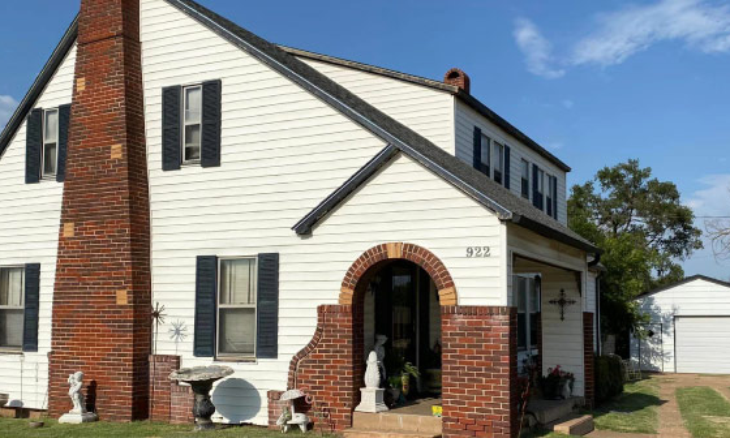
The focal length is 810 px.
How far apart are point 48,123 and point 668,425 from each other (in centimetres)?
1266

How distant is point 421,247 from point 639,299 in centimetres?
2439

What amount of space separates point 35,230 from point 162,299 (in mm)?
3176

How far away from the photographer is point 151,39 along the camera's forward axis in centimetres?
1421

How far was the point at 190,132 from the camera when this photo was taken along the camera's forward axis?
13863mm

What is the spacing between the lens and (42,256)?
14.6m

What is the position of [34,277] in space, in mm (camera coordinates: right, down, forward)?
(-6002, 1054, 14570)

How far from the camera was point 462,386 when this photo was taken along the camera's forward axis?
10.9m

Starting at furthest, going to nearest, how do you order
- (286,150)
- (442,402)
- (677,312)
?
(677,312), (286,150), (442,402)

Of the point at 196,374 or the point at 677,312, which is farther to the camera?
the point at 677,312

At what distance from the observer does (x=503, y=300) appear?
10.8 m

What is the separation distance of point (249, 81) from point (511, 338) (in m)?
6.05

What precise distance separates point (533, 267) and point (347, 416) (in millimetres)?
5946

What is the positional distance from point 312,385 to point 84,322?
4.33m

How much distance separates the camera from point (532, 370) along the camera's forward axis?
13.5m

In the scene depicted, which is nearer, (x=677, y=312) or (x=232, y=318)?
(x=232, y=318)

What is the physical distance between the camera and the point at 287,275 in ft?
41.2

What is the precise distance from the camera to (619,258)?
94.5 ft

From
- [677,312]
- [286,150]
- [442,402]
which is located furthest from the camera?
[677,312]

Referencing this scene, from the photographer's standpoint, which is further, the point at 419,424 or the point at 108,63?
the point at 108,63

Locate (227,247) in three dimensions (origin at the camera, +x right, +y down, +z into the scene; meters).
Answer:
(-2.24, 0.46, 13.16)

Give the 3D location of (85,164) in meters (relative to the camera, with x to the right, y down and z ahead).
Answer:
(-4.87, -0.94, 13.96)

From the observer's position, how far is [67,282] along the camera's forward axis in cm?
1386
